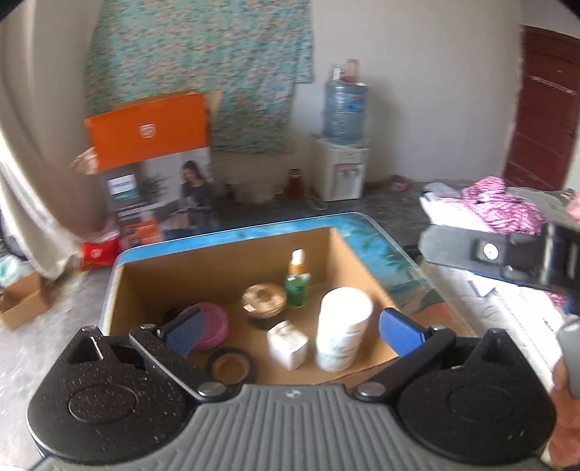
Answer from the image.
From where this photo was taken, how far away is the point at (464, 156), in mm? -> 2033 mm
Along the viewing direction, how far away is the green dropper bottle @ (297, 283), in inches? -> 15.4 in
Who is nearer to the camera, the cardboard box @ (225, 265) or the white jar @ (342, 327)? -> the white jar
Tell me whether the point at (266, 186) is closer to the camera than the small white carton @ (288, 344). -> no
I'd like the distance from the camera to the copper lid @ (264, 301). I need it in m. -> 0.373 m
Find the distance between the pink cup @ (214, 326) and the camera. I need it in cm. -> 36.2 cm
